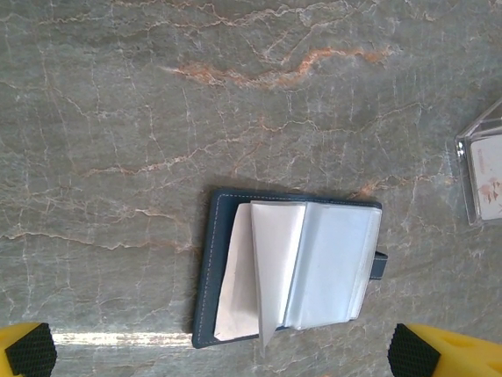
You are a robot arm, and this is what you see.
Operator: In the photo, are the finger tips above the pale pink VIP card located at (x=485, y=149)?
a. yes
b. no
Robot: b
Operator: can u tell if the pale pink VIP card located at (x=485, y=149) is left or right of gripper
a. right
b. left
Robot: a
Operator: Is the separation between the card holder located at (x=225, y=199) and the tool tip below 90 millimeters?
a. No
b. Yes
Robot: a
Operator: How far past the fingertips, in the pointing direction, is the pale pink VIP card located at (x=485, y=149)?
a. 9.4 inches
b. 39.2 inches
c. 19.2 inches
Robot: a
